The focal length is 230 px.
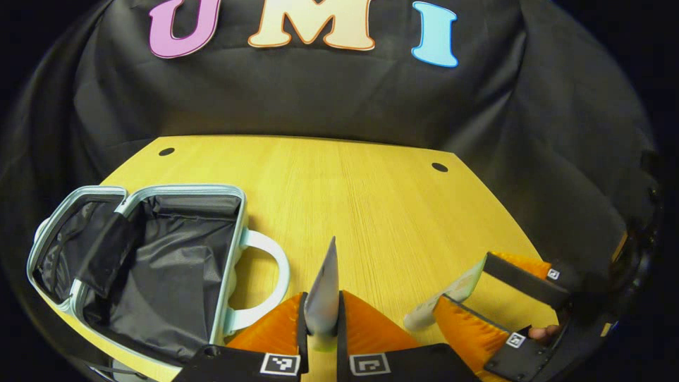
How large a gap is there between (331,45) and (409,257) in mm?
612

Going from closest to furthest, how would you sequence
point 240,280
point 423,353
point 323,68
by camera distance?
point 423,353, point 240,280, point 323,68

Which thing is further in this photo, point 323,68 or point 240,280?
point 323,68

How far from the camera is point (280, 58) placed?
510 millimetres

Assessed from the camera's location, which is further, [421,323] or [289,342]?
[421,323]

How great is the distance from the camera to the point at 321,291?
99mm

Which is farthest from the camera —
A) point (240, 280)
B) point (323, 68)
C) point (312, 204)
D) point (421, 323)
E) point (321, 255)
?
point (323, 68)

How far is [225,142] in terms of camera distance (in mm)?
631

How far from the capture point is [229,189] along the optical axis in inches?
12.51

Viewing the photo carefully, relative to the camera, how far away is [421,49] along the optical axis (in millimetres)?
508

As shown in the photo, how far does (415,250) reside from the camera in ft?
1.214

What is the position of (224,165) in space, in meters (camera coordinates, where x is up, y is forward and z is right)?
(0.078, 0.516, -0.290)

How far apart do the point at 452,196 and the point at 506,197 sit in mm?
379

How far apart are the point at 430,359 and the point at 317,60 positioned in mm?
687

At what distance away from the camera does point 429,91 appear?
0.607 m

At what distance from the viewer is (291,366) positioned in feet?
0.178

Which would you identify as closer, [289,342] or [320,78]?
[289,342]

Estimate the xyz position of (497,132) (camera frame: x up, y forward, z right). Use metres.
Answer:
(0.270, 0.711, 0.632)

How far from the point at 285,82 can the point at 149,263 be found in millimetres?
600

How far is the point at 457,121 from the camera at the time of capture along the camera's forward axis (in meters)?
0.693

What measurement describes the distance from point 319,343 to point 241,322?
0.138 metres

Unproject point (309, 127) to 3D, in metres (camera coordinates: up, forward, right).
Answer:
(0.230, 0.684, -0.091)

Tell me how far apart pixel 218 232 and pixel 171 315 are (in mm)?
170
